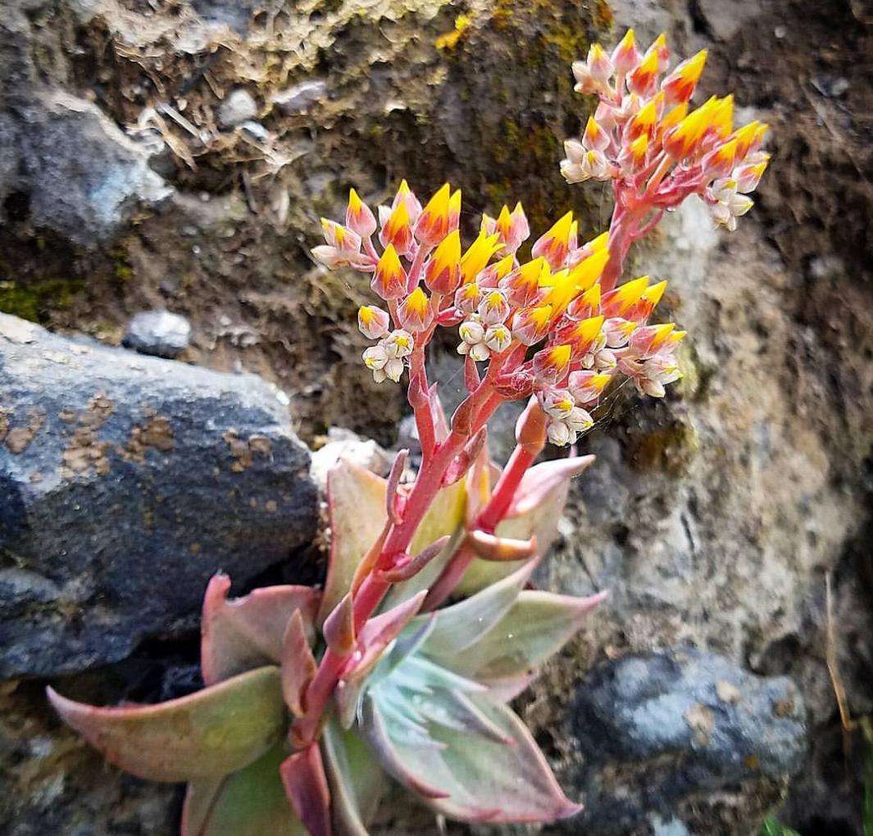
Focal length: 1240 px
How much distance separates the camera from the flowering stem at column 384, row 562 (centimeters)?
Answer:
I'd say 26.7 cm.
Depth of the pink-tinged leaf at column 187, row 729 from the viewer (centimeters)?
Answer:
Somewhere near 27.8 cm.
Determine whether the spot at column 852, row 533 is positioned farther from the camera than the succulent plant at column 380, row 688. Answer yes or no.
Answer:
Yes
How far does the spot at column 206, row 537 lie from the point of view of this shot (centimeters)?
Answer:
Estimated at 29.3 cm.
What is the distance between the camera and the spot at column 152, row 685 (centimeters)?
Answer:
Maybe 30.1 cm.
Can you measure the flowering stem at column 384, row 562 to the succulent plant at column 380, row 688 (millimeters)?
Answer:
Estimated: 46 mm.
